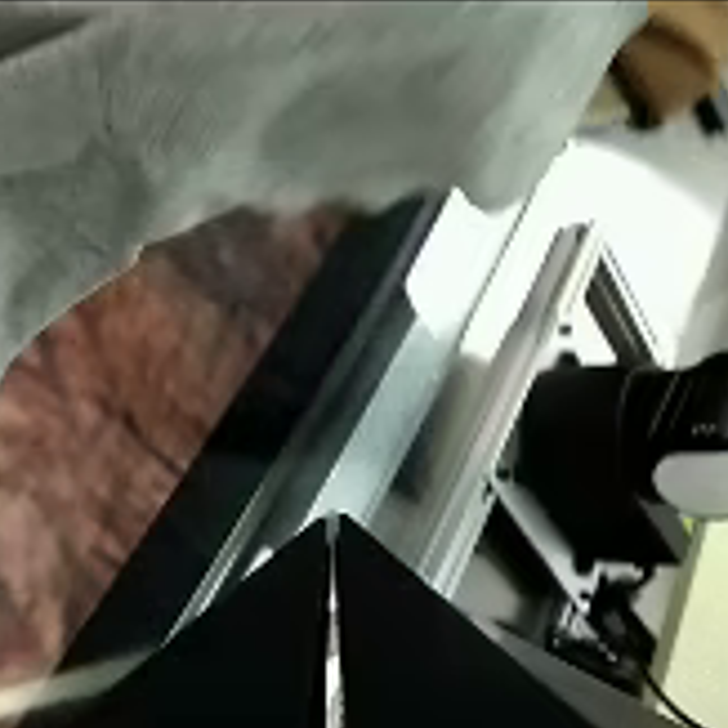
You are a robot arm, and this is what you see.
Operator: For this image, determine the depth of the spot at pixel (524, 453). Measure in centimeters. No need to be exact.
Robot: The camera is 70 centimeters from the spot at pixel (524, 453).
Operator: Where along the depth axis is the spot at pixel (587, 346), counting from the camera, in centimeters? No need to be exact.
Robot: It's about 80 centimeters away.
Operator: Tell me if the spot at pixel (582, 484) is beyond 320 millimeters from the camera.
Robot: yes
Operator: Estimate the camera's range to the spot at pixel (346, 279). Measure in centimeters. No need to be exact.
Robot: Roughly 62 centimeters from the viewpoint.
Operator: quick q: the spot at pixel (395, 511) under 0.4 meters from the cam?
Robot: no
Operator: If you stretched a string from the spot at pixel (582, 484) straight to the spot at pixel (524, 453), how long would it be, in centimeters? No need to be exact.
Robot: My estimate is 4 centimeters.
